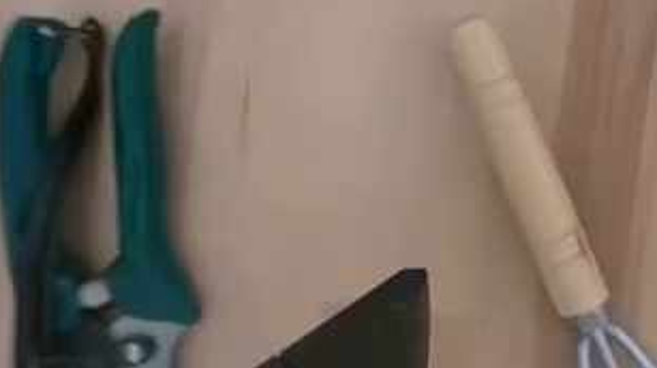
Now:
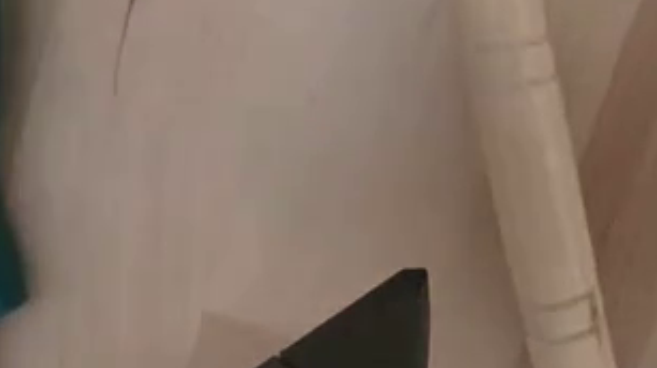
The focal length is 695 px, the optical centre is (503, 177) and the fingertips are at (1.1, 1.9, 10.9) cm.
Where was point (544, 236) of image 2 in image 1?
[537, 197]
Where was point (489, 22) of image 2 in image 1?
[475, 70]
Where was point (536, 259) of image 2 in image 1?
[534, 213]
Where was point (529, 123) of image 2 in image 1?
[513, 127]
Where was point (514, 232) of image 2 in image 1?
[517, 199]
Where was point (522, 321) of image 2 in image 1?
[534, 260]
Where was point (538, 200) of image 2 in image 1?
[528, 174]
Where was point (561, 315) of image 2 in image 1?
[557, 246]
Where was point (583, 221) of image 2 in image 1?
[561, 184]
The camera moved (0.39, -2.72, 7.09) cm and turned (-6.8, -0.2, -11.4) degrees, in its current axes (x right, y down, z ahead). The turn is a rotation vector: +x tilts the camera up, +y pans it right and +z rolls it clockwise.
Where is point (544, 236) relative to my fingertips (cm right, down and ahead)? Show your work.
Match in image 1: (537, 197)
Lens distortion: small
Without the rotation = (537, 197) rotated by (6.8, 0.2, 11.4) degrees = (543, 121)
Shift in y = 121 - 236 = -115 px
Pixels from centre = 121 - 177 = -56 px
Depth = (focal length · move down - pixels from centre · move ahead) / shift = (695 · (-2.72) - (-56) · 7.09) / (-115) = (-1890.4 - (-397.04)) / (-115) = -1493.36 / (-115) = 13.0 cm
Right of the camera = (x - centre x) · depth / focal length = (544 - 503) · 13.0 / 695 = 0.8 cm
Down from the camera = (y - centre y) · depth / focal length = (236 - 177) · 13.0 / 695 = 1.1 cm
Offset = (right, down, depth) - fingertips = (0.8, 1.1, 13.0) - (1.1, 1.9, 10.9) = (-0.3, -0.8, 2.1) cm
Between the fingers? no
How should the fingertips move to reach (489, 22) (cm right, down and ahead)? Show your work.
Match in image 1: (475, 70)
Lens distortion: small
Without the rotation = (475, 70) rotated by (6.8, 0.2, 11.4) degrees = (507, -19)
Shift in y = -19 - 22 = -41 px
Pixels from centre = -19 - 177 = -196 px
Depth = (focal length · move down - pixels from centre · move ahead) / shift = (695 · (-2.72) - (-196) · 7.09) / (-41) = (-1890.4 - (-1389.64)) / (-41) = -500.76 / (-41) = 12.2 cm
Right of the camera = (x - centre x) · depth / focal length = (489 - 503) · 12.2 / 695 = -0.2 cm
Down from the camera = (y - centre y) · depth / focal length = (22 - 177) · 12.2 / 695 = -2.7 cm
Offset = (right, down, depth) - fingertips = (-0.2, -2.7, 12.2) - (1.1, 1.9, 10.9) = (-1.3, -4.6, 1.3) cm
Between the fingers? no
